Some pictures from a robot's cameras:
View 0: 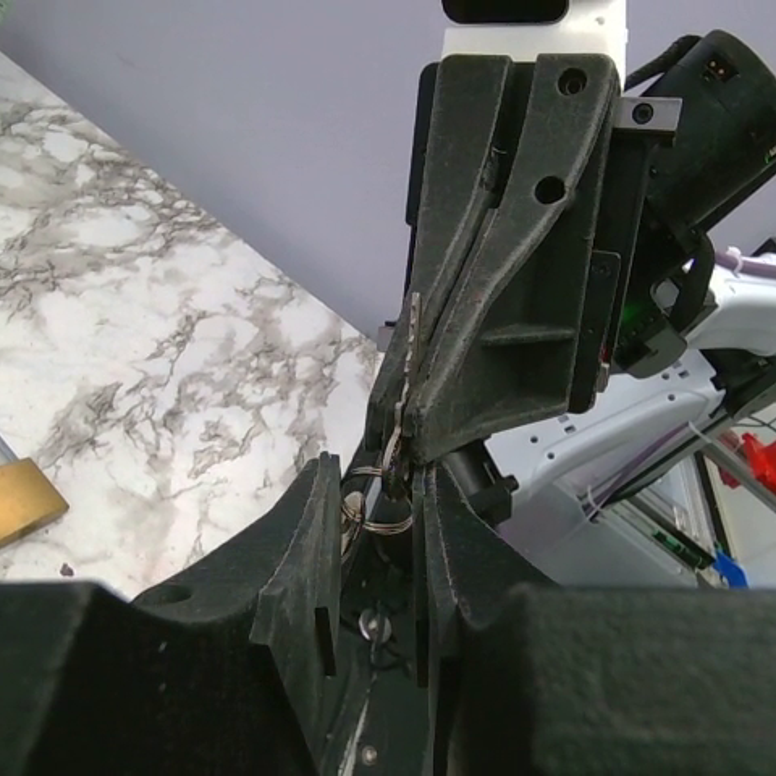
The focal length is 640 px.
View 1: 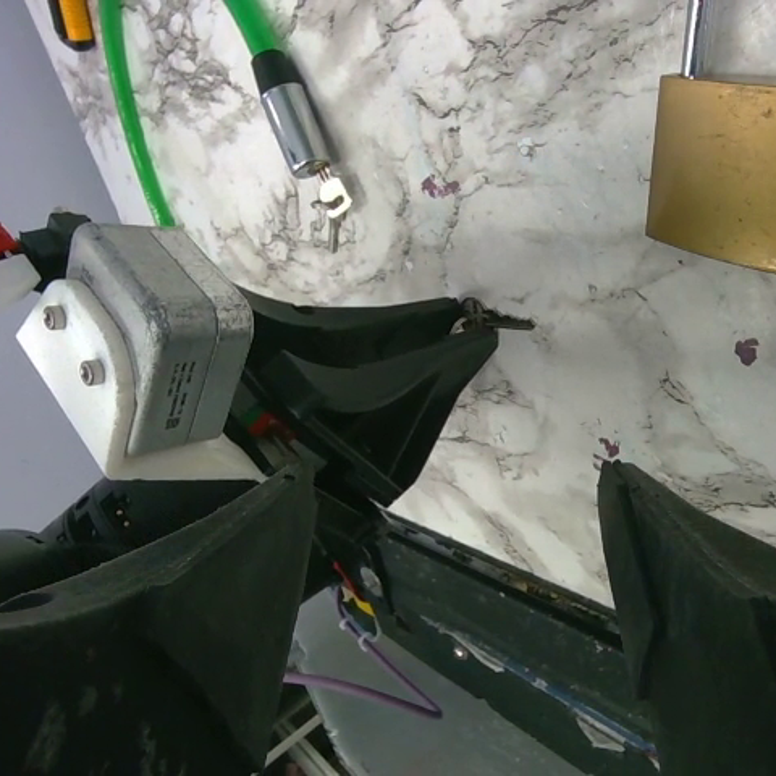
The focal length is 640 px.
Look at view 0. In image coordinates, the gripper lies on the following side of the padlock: right.
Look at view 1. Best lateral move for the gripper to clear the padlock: left.
